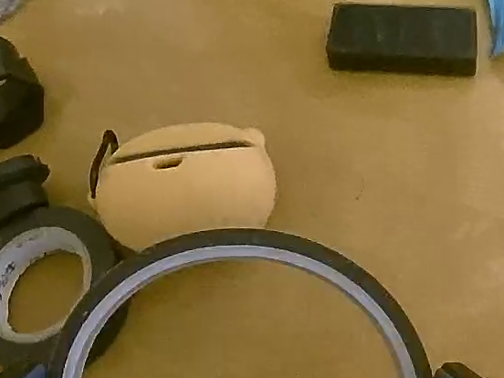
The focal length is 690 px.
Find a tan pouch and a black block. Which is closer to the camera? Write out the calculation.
Tan pouch: at (188, 191), depth ≈ 24.9 cm
Black block: at (403, 40), depth ≈ 29.5 cm
Depths: 24.9 < 29.5
Answer: tan pouch
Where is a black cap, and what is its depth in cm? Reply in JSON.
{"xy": [10, 191], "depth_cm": 28.6}
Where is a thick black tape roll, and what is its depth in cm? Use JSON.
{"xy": [33, 287], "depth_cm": 29.2}
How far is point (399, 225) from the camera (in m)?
0.267
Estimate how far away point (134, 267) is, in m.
0.139
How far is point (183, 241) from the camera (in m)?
0.139
